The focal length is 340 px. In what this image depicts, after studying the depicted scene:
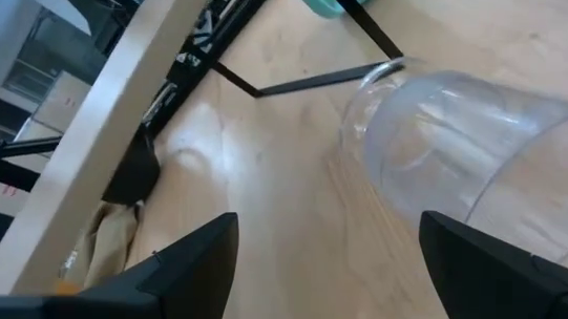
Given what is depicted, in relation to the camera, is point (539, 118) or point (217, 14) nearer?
point (539, 118)

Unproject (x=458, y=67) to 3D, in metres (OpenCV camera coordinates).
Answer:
(0.108, -0.057, 0.208)

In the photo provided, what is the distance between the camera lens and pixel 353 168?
238 mm

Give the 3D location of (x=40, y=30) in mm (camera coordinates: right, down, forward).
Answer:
(-2667, -1408, 3818)

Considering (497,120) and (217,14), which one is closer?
(497,120)

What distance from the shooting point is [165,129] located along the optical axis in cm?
65.3

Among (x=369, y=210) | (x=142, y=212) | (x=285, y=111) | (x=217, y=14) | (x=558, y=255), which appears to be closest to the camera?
(x=558, y=255)

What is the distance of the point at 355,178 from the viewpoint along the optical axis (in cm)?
23.1

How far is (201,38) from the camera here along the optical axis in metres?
0.631

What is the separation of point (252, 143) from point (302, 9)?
18.9cm

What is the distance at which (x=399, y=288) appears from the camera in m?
0.172

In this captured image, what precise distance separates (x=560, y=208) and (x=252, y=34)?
479mm

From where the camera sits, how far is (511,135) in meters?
0.164

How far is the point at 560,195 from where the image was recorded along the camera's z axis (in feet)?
0.452

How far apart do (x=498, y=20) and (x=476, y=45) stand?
0.018 meters

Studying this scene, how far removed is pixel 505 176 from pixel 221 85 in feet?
1.461

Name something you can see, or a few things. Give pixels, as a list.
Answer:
- clear tumbler (472, 146)

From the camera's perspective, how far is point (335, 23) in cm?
35.2
